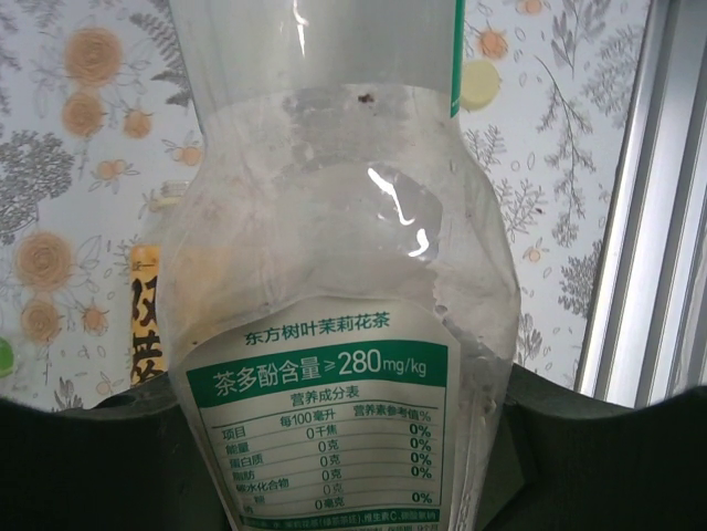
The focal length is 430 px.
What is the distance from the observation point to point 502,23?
29.4 centimetres

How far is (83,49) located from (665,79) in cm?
40.3

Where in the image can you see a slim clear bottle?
(330,277)

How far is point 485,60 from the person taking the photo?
0.29 meters

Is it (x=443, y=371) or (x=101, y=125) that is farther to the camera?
(x=101, y=125)

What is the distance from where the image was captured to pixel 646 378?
295 mm

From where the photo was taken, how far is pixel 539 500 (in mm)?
66

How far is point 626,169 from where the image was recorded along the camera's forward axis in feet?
0.96

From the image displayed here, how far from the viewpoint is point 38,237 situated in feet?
0.98

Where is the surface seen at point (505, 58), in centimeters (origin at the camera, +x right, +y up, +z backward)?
(10.7, 14.3, -29.4)

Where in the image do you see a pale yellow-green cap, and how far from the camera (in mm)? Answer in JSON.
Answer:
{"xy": [482, 83], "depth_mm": 294}

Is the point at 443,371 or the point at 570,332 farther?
the point at 570,332

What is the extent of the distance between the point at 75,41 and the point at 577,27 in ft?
1.14

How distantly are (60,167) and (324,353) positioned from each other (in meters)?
0.31

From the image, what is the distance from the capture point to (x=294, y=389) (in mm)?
74

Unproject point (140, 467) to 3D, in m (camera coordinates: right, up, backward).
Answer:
(-0.029, -0.028, -0.060)

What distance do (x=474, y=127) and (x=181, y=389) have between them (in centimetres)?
27.3

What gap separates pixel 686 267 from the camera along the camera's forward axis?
0.29 m
